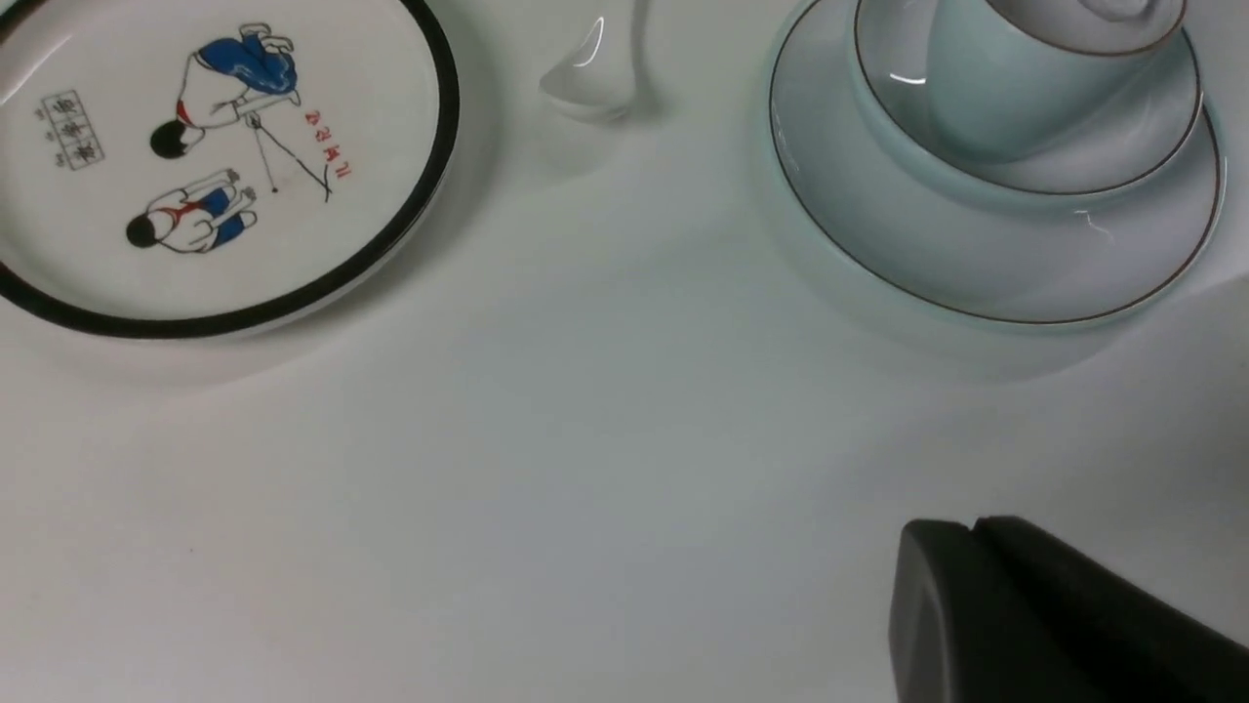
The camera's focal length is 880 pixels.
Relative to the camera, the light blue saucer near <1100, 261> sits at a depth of 0.338 m.
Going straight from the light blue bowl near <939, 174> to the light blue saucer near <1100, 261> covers 0.082 m.
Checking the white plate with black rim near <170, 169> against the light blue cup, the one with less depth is the light blue cup.
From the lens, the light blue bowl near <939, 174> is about 0.309 m away.
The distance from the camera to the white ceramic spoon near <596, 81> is 0.365 m.
